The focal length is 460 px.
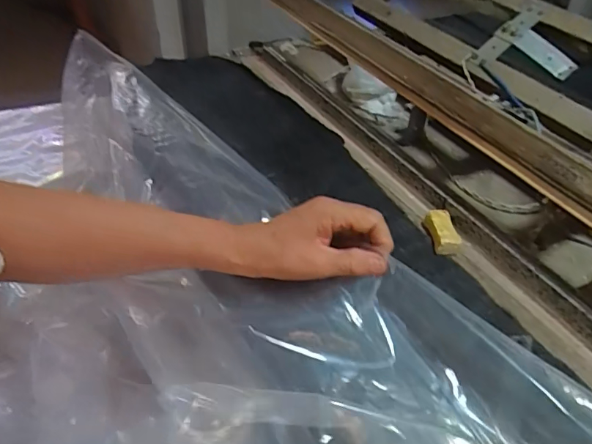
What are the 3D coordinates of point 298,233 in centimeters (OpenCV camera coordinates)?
(0.2, 0.9, 37.7)

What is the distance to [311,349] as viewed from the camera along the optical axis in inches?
13.54

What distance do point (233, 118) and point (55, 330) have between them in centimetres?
32.2

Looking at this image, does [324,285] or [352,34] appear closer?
[324,285]

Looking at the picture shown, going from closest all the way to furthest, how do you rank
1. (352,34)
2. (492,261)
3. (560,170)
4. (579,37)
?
(560,170) → (492,261) → (352,34) → (579,37)

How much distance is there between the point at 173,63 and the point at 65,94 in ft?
0.605

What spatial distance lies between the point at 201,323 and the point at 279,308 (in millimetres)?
63

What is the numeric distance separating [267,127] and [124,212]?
244 millimetres

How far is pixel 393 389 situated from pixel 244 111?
403 mm

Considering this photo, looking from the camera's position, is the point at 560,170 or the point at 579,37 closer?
the point at 560,170

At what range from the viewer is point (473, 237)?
1.479 ft

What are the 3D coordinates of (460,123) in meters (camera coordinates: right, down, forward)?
(0.160, -0.096, 0.435)

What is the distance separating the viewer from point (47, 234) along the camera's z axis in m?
0.379

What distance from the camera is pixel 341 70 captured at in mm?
699

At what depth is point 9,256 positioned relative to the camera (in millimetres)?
386

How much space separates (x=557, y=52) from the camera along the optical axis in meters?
0.591

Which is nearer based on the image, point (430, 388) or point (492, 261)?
point (430, 388)

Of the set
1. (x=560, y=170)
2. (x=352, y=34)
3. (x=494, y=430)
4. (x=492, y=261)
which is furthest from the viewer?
(x=352, y=34)

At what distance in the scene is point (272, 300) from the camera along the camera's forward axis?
1.277ft

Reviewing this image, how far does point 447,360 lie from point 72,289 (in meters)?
0.605

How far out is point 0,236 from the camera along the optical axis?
14.92 inches

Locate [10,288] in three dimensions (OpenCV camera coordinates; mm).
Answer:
(-445, 104, 742)

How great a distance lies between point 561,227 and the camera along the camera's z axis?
0.468 metres
